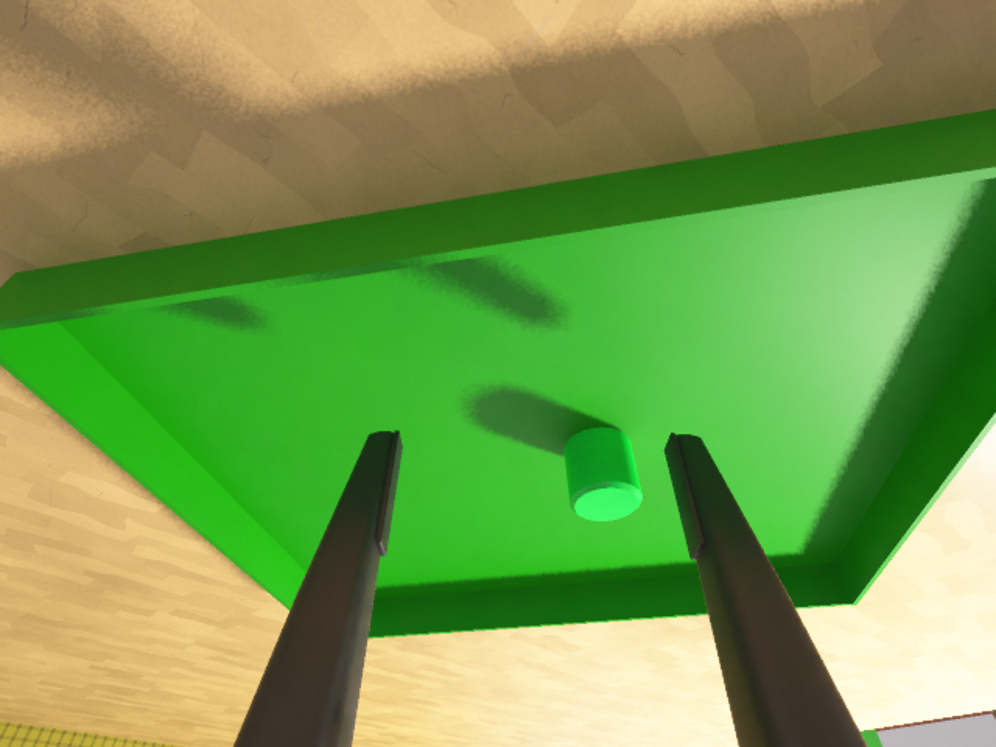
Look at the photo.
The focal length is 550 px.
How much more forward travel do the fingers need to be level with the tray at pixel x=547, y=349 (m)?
The tray at pixel x=547, y=349 is 0.025 meters ahead.
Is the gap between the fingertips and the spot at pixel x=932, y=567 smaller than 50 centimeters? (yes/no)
Yes
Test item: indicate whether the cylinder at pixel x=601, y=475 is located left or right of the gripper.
From what I can see, right.
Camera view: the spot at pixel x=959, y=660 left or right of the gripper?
The spot at pixel x=959, y=660? right.
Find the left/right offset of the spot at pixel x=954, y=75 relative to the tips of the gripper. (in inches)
My estimate is 3.2 inches to the right.
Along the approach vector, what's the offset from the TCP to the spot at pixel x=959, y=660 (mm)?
26 millimeters in the pointing direction.
